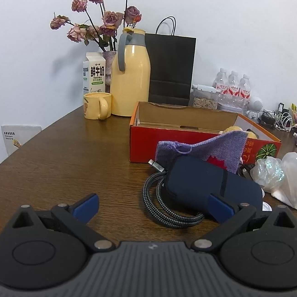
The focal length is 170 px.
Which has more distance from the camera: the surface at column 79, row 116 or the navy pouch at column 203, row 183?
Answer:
The surface at column 79, row 116
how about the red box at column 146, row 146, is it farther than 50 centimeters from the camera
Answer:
Nope
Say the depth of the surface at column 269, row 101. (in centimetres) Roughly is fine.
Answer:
76 centimeters
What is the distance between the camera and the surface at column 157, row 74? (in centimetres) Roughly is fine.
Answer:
66 centimeters
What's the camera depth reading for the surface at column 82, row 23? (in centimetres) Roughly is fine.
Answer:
64 centimeters
